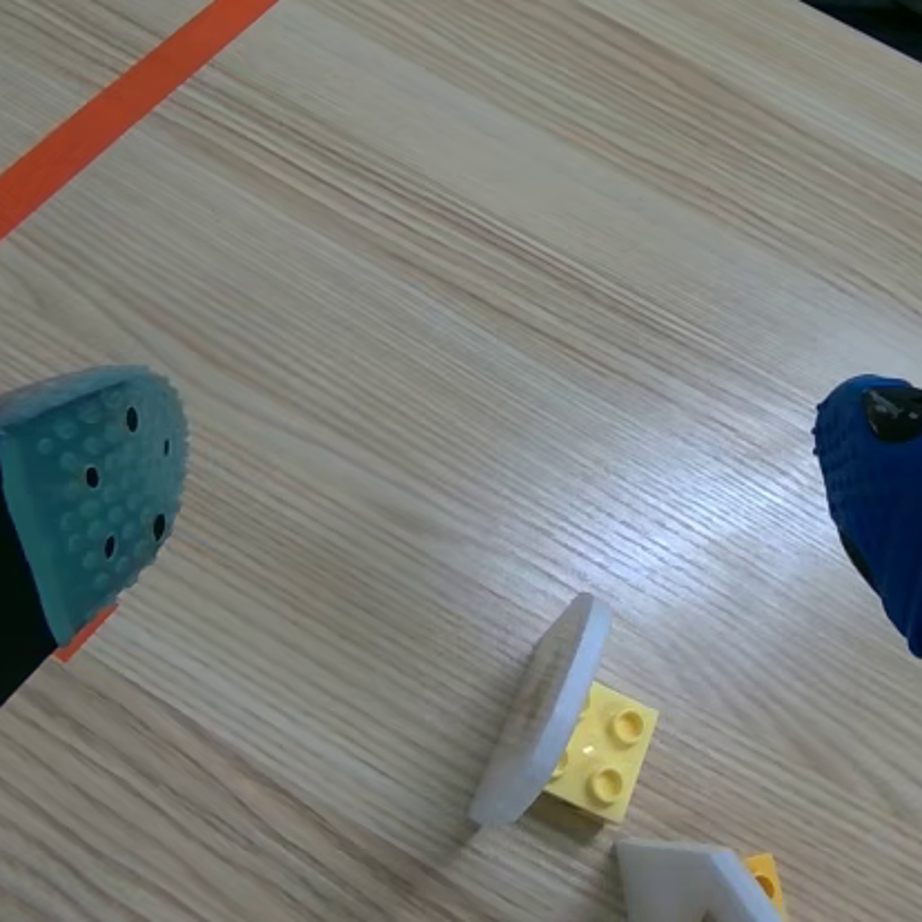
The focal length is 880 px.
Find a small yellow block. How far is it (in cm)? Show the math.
Location: (595, 776)
Edges: (581, 807), (630, 700)
Size in pixels = √((630 − 581)² + (807 − 700)²) = 118 px
Real size ≈ 3.0 cm
Depth = focal length × real size ÷ size in pixels = 880 × 3.0 ÷ 118 = 22.4 cm
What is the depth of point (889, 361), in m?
0.341
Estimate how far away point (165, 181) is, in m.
0.318
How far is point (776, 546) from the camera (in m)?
0.298
